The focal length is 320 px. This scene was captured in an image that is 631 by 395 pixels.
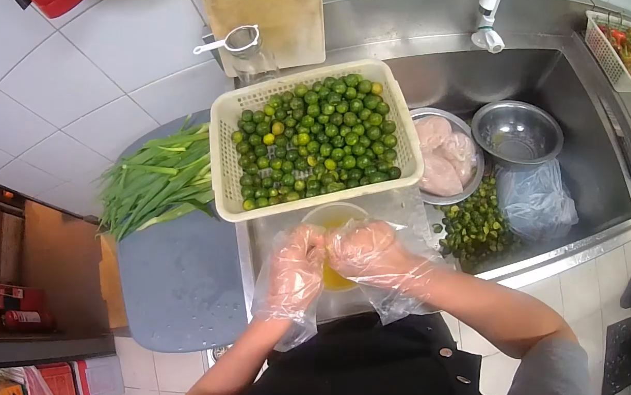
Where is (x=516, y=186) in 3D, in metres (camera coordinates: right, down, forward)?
(0.624, -0.044, 0.842)

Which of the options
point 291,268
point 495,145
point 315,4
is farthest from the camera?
point 495,145

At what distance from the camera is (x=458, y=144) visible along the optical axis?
0.861 metres

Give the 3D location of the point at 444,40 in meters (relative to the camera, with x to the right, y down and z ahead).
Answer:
(0.336, -0.409, 0.703)

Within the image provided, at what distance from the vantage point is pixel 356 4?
71.1 centimetres

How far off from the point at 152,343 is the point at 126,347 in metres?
1.071

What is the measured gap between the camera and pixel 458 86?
2.992 feet

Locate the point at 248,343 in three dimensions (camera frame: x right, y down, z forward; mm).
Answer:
(-80, 177, 351)

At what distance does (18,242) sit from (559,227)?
3159 mm

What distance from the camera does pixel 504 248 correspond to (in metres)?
0.829

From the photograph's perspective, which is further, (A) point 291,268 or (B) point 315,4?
(B) point 315,4

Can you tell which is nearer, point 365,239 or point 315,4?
point 365,239

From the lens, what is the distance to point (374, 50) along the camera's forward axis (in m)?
0.720

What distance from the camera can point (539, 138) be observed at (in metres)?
0.827

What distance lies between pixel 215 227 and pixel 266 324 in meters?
0.433

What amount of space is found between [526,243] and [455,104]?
49.5 centimetres

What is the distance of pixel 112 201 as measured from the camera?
768 mm

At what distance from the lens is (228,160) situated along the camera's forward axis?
579mm

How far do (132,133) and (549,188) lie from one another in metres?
1.457

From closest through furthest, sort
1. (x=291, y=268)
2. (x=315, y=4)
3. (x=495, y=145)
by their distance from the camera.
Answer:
(x=291, y=268), (x=315, y=4), (x=495, y=145)

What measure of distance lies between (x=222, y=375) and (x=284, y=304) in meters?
0.122

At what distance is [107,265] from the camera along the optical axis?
4.667ft
